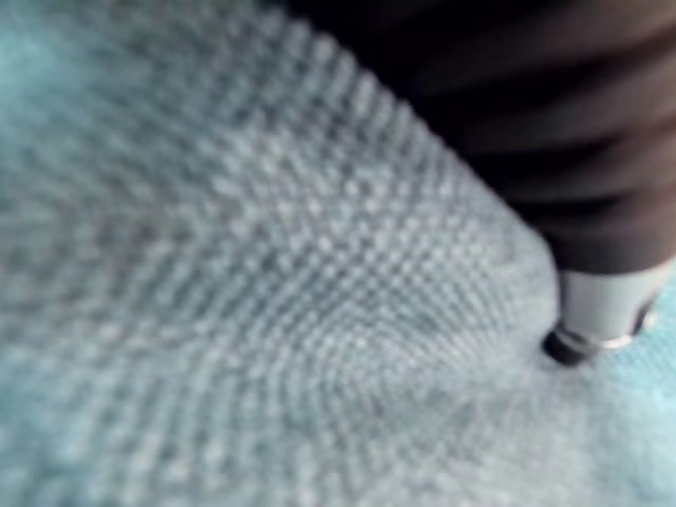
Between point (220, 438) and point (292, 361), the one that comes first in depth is point (220, 438).
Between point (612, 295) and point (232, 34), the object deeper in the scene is point (612, 295).
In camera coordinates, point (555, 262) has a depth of 3.0 inches.
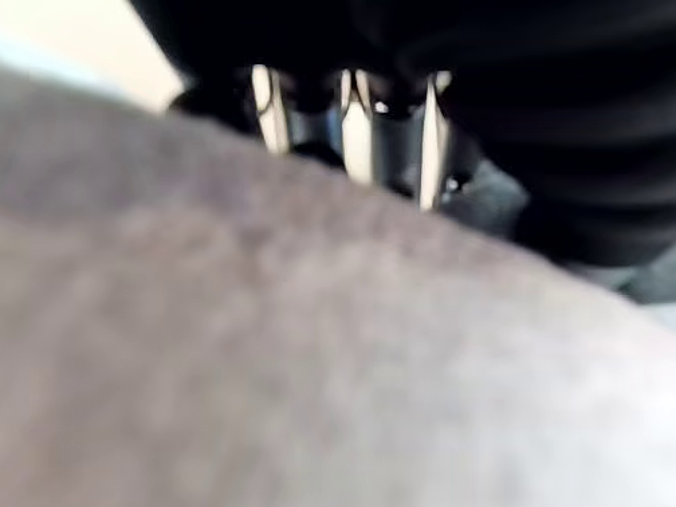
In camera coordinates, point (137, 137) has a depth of 3.0 inches.
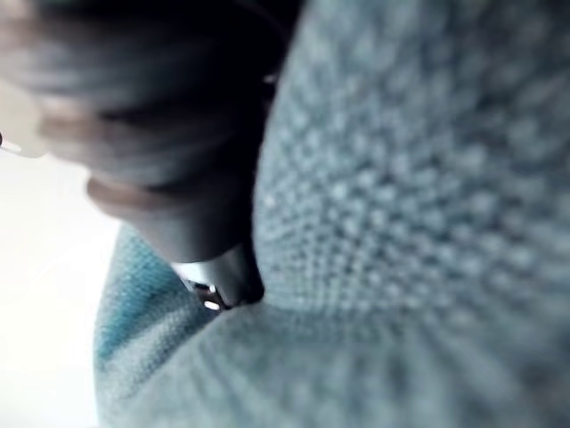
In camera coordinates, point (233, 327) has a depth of 3.0 inches.
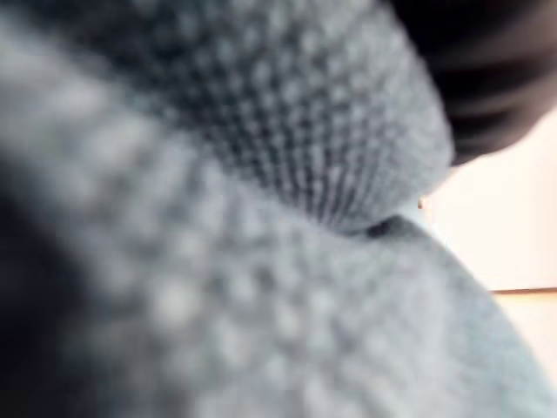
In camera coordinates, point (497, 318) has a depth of 3.4 inches.
